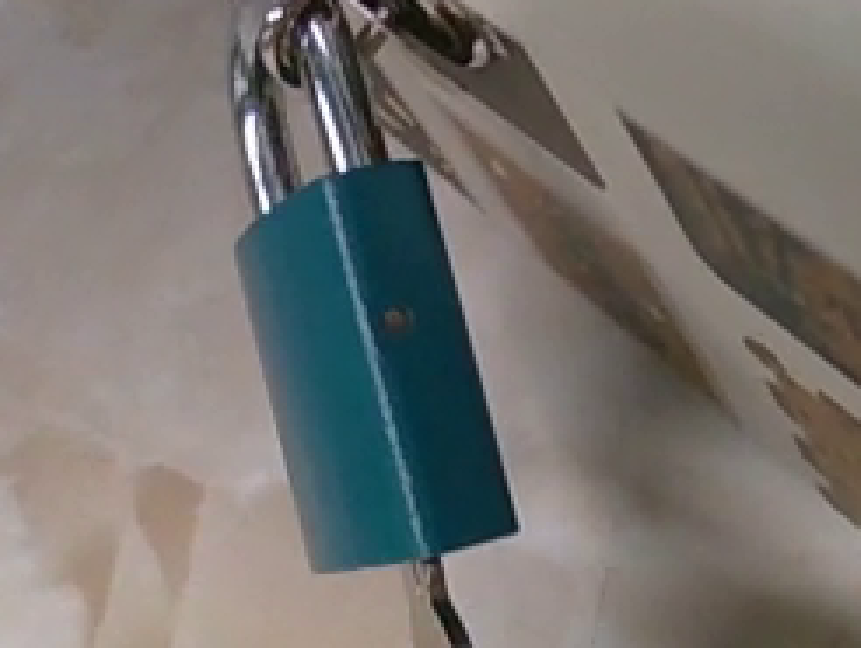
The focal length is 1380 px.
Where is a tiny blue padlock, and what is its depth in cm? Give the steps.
Position in the image: (397, 471)
Endpoints: (248, 286), (441, 238)
Size in the image = sqrt((441 - 248)^2 + (286 - 238)^2) = 199 px
Physical size: about 1.3 cm
Distance = focal length * physical size / size in the image = 1380 * 1.3 / 199 = 9.0 cm
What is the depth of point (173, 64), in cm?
18.3
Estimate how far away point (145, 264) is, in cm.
16.4
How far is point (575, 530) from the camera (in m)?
0.121
